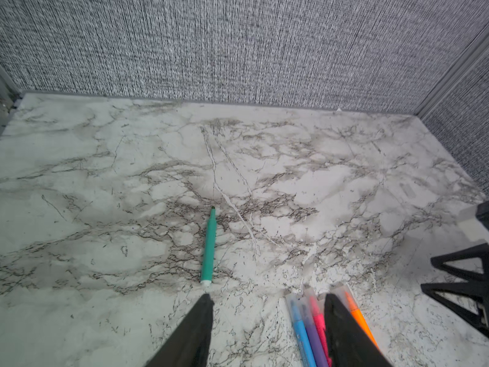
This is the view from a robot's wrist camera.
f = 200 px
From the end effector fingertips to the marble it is 0.40 metres.
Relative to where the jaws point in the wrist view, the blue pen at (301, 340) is 0.21 metres down.
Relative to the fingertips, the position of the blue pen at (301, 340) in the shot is lower.
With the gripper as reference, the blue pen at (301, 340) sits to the right.
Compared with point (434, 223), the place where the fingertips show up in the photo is lower.
